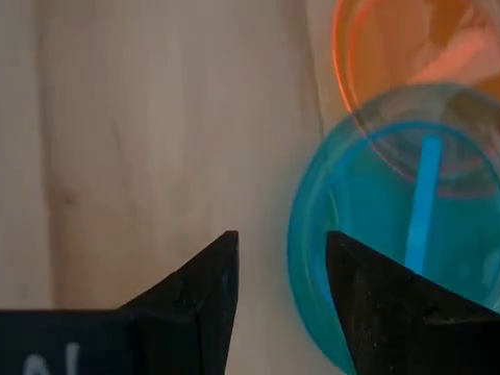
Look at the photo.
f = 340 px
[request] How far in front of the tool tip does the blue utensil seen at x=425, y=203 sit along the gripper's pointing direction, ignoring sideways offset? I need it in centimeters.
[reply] 8 centimeters
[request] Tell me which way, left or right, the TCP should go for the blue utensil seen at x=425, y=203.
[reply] Right
